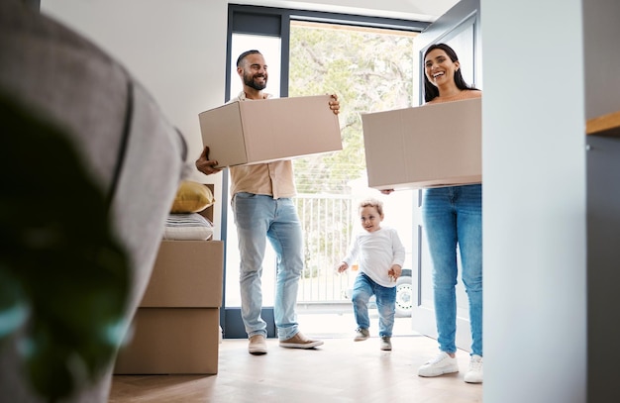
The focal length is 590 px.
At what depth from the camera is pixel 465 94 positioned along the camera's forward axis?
222cm

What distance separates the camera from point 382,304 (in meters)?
2.91

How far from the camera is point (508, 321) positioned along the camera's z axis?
123 centimetres

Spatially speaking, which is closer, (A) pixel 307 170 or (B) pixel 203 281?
(B) pixel 203 281

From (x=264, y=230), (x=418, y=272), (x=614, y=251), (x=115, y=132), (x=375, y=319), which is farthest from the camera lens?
(x=375, y=319)

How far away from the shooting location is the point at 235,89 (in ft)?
10.8

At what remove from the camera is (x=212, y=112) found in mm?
2434

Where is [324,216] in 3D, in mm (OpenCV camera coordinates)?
(128, 133, 5246)

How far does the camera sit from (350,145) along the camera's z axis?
7.10 meters

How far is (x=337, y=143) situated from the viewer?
2.50 metres

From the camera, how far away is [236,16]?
332 cm

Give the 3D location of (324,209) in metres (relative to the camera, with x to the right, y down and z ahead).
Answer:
(0.13, 0.07, 5.25)

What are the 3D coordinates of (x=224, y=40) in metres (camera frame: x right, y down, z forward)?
(-0.46, -0.87, 3.16)

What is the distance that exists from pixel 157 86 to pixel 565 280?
2505 millimetres

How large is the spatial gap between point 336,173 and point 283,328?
3.57m

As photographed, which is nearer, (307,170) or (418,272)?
(418,272)

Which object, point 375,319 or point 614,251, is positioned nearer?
point 614,251

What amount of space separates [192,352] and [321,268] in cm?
315

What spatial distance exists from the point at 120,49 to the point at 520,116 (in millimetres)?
2433

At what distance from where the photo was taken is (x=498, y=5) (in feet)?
4.22

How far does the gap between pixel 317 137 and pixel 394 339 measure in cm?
133

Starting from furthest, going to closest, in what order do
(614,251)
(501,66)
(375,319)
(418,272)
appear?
(375,319), (418,272), (501,66), (614,251)

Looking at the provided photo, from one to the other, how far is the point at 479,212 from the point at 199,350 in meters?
1.16
